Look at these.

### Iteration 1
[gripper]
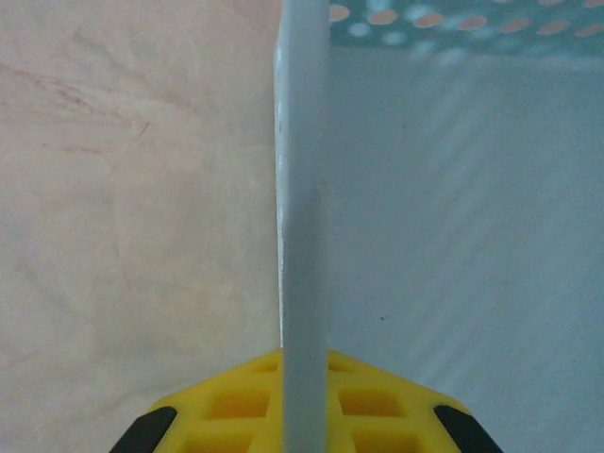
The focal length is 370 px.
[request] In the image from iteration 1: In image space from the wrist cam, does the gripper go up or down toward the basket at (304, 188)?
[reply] up

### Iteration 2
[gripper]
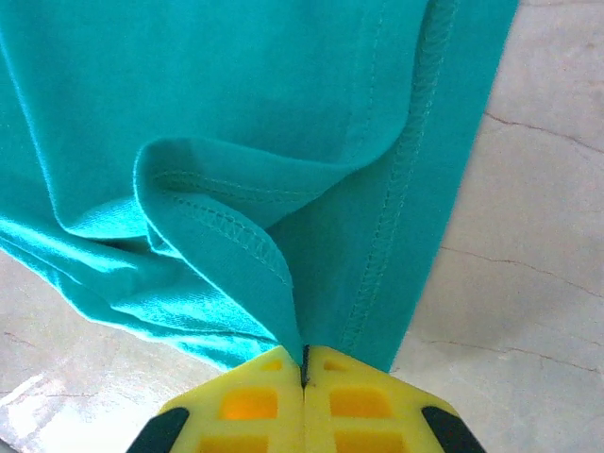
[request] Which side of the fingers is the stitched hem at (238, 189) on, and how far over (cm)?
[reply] 1.8 centimeters left

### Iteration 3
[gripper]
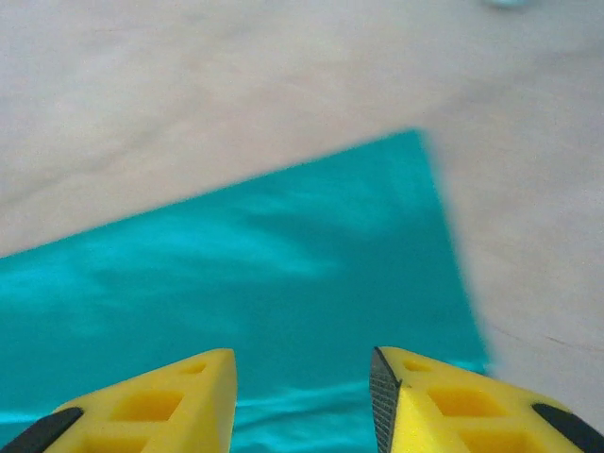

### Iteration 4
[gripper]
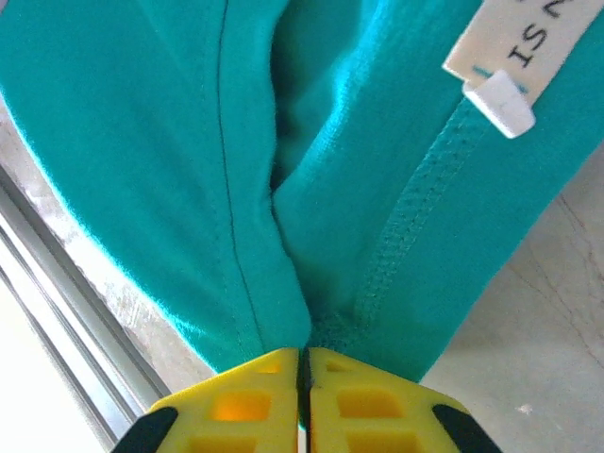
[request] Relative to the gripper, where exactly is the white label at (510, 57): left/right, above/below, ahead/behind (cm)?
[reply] 3.8 centimeters right, then 7.1 centimeters up, then 0.7 centimeters forward
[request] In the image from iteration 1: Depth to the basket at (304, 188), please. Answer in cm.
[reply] roughly 5.4 centimeters
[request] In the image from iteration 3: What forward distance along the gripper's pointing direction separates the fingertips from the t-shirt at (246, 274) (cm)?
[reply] roughly 9.7 centimeters
